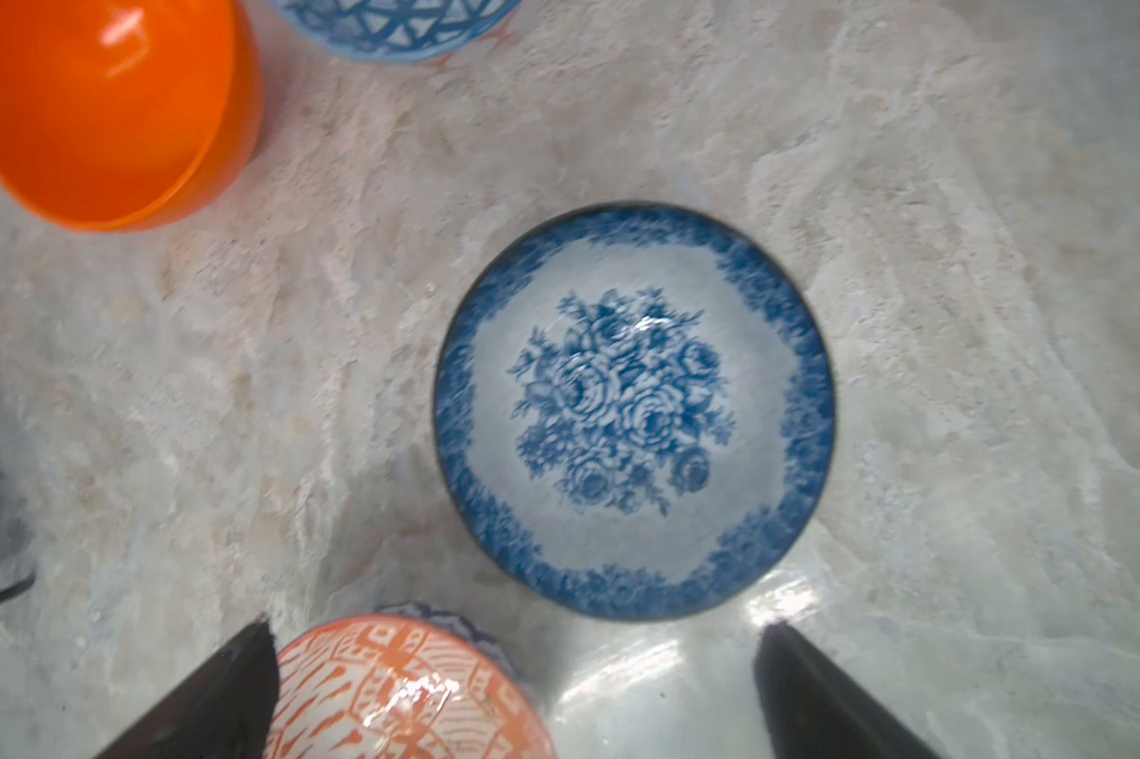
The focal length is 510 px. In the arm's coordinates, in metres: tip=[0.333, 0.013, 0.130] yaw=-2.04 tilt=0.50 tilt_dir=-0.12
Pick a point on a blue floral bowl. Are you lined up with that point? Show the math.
Blue floral bowl: at (634, 385)
Where the gripper would land: (558, 509)
Offset right in the picture ≈ 0.028 m
Offset up in the picture ≈ 0.042 m
Picture right, in the arm's axes = (cos(yaw), sin(yaw)) = (cos(-2.04), sin(-2.04)) = (-0.452, -0.892)
Picture up, in the arm's axes = (-sin(yaw), cos(yaw)) = (0.892, -0.452)
Move = offset right × picture right + offset up × picture up = 0.028 × (-0.452, -0.892) + 0.042 × (0.892, -0.452) = (0.025, -0.044) m
New position = tip + move = (0.333, 0.013) + (0.025, -0.044) = (0.358, -0.031) m
Distance to move = √(0.025² + (-0.044)²) = 0.051 m
Lined up (within 0.02 m)? 0.051 ≥ 0.02, so no
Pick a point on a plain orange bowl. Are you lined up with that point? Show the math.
Plain orange bowl: at (109, 51)
Where the gripper would land: (558, 509)
Offset right in the picture ≈ -0.179 m
Offset up in the picture ≈ 0.168 m
Picture right, in the arm's axes = (cos(yaw), sin(yaw)) = (cos(-2.04), sin(-2.04)) = (-0.452, -0.892)
Picture up, in the arm's axes = (-sin(yaw), cos(yaw)) = (0.892, -0.452)
Move = offset right × picture right + offset up × picture up = -0.179 × (-0.452, -0.892) + 0.168 × (0.892, -0.452) = (0.231, 0.084) m
New position = tip + move = (0.333, 0.013) + (0.231, 0.084) = (0.564, 0.097) m
Distance to move = √(0.231² + 0.084²) = 0.246 m
Lined up (within 0.02 m)? 0.246 ≥ 0.02, so no
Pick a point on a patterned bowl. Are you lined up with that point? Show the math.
Patterned bowl: at (407, 729)
Where the gripper would land: (558, 509)
Offset right in the picture ≈ -0.065 m
Offset up in the picture ≈ -0.096 m
Picture right, in the arm's axes = (cos(yaw), sin(yaw)) = (cos(-2.04), sin(-2.04)) = (-0.452, -0.892)
Picture up, in the arm's axes = (-sin(yaw), cos(yaw)) = (0.892, -0.452)
Move = offset right × picture right + offset up × picture up = -0.065 × (-0.452, -0.892) + (-0.096) × (0.892, -0.452) = (-0.056, 0.101) m
New position = tip + move = (0.333, 0.013) + (-0.056, 0.101) = (0.277, 0.114) m
Distance to move = √((-0.056)² + 0.101²) = 0.115 m
Lined up (within 0.02 m)? 0.115 ≥ 0.02, so no
